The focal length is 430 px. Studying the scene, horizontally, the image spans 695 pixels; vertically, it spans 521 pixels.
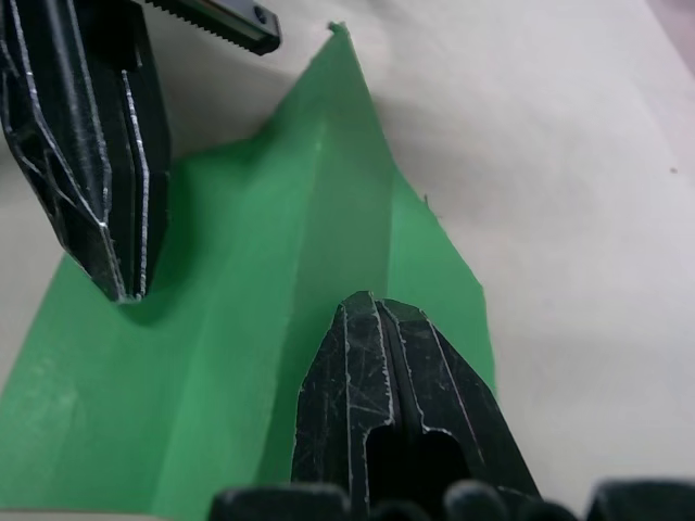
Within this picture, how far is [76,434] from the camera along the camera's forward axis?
0.277 feet

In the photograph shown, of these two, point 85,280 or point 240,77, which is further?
point 240,77

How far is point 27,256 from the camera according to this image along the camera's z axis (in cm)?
9.7

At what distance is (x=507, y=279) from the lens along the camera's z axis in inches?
5.39

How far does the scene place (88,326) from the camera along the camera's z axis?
0.095 meters

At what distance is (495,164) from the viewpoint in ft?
0.518

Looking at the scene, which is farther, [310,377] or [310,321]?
[310,321]

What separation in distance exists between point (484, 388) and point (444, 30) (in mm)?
164

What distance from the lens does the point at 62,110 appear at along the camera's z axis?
0.259ft

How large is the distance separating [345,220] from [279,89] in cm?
5.5

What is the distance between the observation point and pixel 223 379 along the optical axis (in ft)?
0.306

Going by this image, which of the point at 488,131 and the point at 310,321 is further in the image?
the point at 488,131

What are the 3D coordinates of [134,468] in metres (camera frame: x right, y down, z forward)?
(-0.043, 0.043, 0.085)

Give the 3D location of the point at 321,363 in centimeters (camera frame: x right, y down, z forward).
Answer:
(-0.4, 1.7, 7.1)

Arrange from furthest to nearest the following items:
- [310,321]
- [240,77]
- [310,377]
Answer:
1. [240,77]
2. [310,321]
3. [310,377]

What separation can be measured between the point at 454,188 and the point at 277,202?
68mm

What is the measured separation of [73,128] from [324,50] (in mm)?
93

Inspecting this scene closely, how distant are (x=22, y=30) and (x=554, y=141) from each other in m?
0.171

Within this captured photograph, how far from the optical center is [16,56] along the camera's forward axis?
77 mm

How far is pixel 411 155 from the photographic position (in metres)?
0.151

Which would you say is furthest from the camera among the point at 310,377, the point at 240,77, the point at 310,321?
the point at 240,77

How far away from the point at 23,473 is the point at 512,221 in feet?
0.484

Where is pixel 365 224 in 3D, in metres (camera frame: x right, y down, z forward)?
(0.005, -0.010, 0.121)
